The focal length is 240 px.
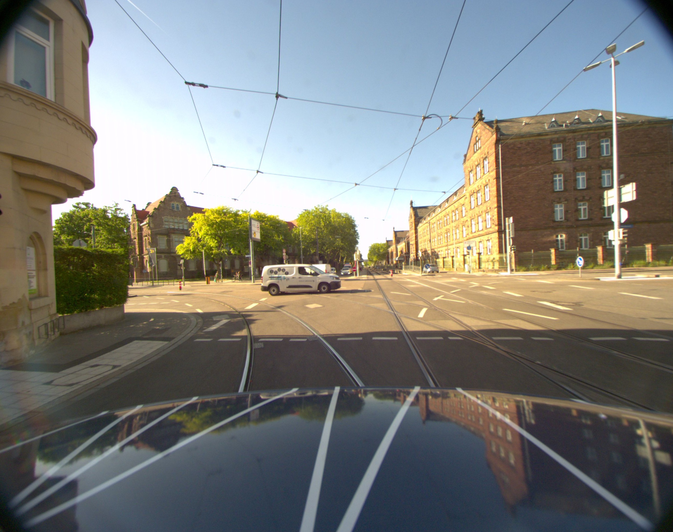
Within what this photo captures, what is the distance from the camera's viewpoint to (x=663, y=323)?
18.9 ft

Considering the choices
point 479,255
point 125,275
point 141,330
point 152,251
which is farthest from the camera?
point 152,251

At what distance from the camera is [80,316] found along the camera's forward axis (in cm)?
677

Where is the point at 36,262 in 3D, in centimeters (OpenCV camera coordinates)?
(-709, -14, 555)

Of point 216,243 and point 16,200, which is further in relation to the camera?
point 216,243

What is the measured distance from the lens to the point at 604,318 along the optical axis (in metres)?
6.37

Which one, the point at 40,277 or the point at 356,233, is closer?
the point at 40,277

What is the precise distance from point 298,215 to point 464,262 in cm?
4371

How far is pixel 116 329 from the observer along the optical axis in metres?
7.31

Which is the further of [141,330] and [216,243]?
[216,243]

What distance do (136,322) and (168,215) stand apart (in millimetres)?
53464

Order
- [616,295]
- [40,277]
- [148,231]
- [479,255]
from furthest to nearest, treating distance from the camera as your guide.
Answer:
[148,231], [479,255], [616,295], [40,277]

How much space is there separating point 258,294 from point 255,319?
8400 mm

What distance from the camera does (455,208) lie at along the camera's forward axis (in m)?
48.2

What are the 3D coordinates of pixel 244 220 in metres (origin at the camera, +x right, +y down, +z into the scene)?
(-16.82, -8.60, 42.40)

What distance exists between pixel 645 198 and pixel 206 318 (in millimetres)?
47599

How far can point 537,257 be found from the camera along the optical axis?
30.0 m

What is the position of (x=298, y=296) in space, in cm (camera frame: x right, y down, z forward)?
(-232, 163, 1381)

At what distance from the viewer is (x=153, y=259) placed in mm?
41432

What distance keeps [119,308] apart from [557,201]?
139 feet

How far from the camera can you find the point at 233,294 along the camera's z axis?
1699 cm

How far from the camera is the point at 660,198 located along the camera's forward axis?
28406 millimetres

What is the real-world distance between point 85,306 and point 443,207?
60.3 meters
